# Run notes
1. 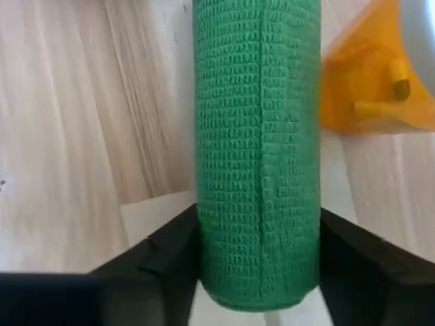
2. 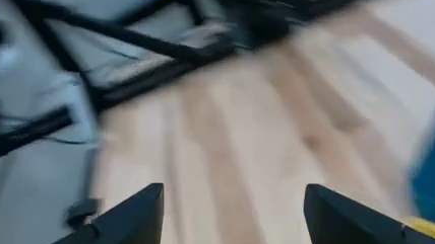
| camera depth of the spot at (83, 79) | 63.0 centimeters |
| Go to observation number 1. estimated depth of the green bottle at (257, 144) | 7.6 centimeters |
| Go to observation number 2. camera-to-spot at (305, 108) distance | 48.1 centimeters |
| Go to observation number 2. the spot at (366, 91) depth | 46.5 centimeters |
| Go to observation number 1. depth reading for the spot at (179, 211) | 11.2 centimeters |
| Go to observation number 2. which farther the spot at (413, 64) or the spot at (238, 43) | the spot at (238, 43) |
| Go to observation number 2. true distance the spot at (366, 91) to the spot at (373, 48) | 10.5 centimeters |
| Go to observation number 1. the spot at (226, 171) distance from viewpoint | 7.9 centimeters |
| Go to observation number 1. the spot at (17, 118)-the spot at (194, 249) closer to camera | the spot at (194, 249) |
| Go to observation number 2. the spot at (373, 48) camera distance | 53.0 centimeters |
